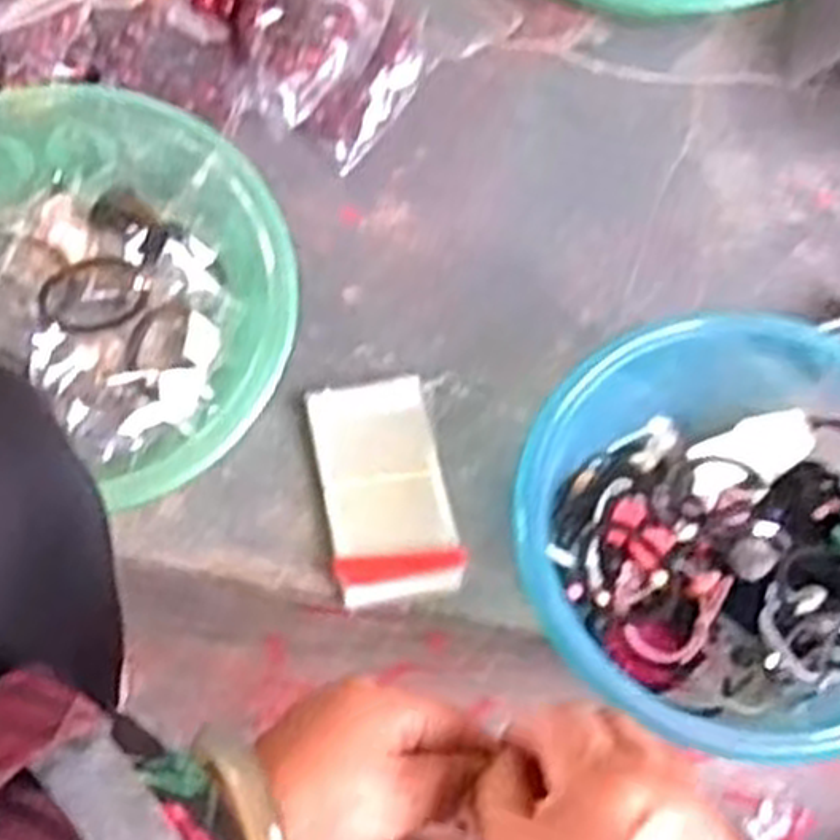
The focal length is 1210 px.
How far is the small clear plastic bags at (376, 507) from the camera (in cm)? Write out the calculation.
Edges: (368, 382), (405, 601)
Real size ≈ 12.4 cm
Apparent size = sqrt((405 - 368)^2 + (601 - 382)^2) = 222 px
Depth = focal length * real size / apparent size = 1210 * 12.4 / 222 = 67.6 cm
